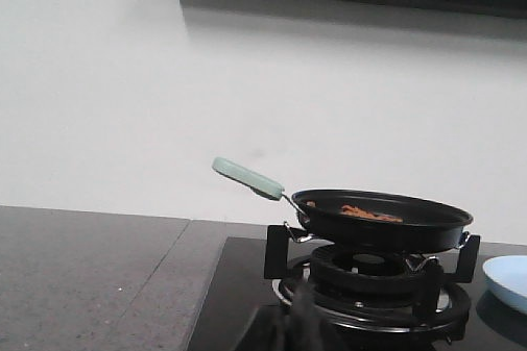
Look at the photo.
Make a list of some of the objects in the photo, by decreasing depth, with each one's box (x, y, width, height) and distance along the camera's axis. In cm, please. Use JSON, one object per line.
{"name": "brown food piece", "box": [341, 205, 62, 18], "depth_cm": 52.6}
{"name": "black frying pan", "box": [213, 158, 260, 95], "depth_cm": 40.1}

